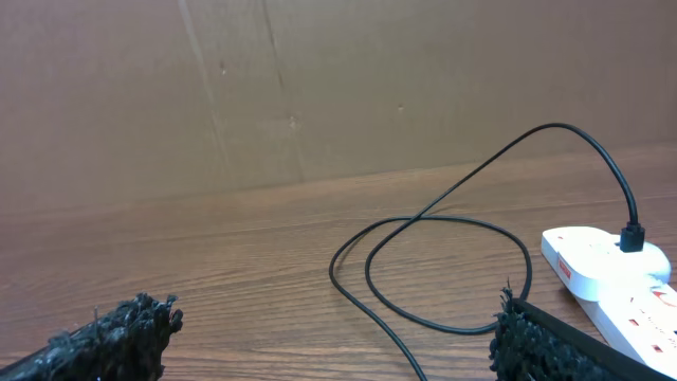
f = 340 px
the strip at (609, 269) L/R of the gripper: right
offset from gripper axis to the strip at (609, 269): 20.9cm right and 9.3cm down
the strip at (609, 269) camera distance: 26.0cm
